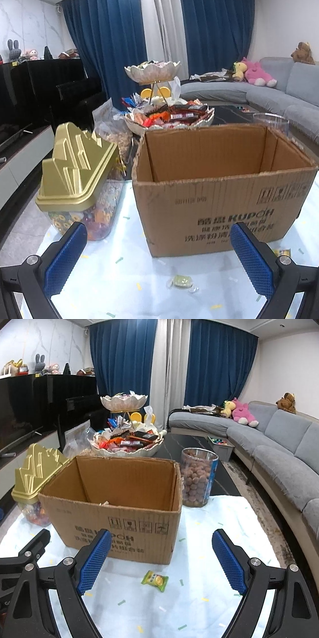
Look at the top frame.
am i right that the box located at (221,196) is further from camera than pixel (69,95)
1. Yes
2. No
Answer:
2
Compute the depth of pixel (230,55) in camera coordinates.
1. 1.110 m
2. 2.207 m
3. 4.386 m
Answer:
2
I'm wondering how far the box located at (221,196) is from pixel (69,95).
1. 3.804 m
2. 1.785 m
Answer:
2
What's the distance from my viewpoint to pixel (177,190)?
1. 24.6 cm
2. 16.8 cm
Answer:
2
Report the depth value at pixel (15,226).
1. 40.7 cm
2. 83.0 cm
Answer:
2
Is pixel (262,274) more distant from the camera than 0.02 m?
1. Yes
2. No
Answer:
1
